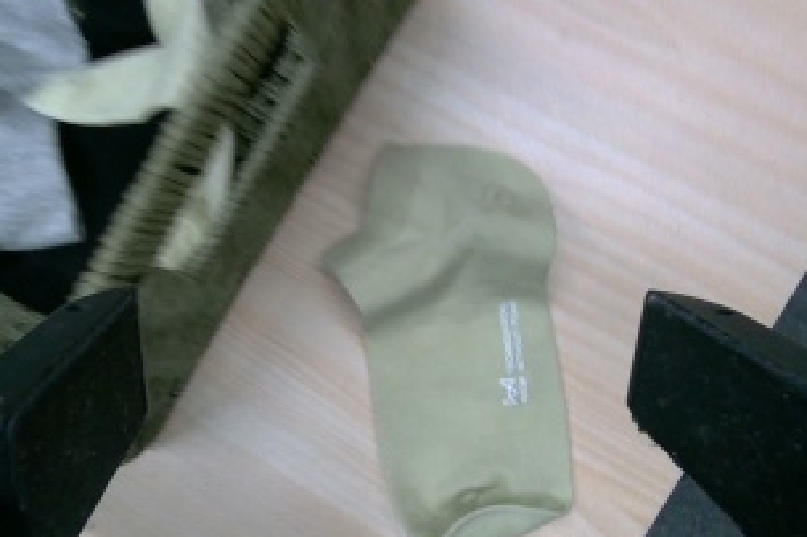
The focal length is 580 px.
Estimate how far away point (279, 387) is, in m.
0.253
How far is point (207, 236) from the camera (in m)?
0.185
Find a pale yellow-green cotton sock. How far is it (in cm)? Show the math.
Pixel: (440, 268)
Endpoints: (370, 352), (554, 339)
Span in the image = √((554 - 370)² + (352 - 339)²) = 184 px
True span ≈ 7.6 cm
Distance from the camera = focal length · true span / span in the image = 580 · 7.6 / 184 = 24.0 cm
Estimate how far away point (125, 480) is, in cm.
26.3
